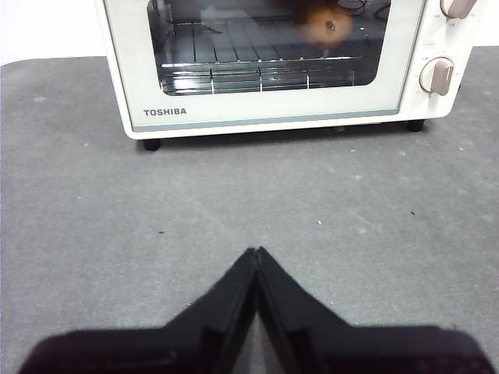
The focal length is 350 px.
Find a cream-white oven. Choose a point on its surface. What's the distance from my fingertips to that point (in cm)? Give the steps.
Where the fingertips would meet: at (258, 272), depth ~ 12.3 cm
Cream-white oven: at (199, 66), depth ~ 33.9 cm
Ahead = object depth - fingertip depth = 33.9 - 12.3 = 21.6 cm
Right of the fingertips ~ -5.4 cm
Down from the fingertips ~ -14.5 cm
Straight-line distance = sqrt(ahead**2 + right**2 + down**2) = sqrt(21.6**2 + (-5.4)**2 + (-14.5)**2) = 26.6 cm
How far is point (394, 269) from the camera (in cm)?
26.1
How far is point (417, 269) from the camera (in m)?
0.26
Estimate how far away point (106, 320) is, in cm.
22.6
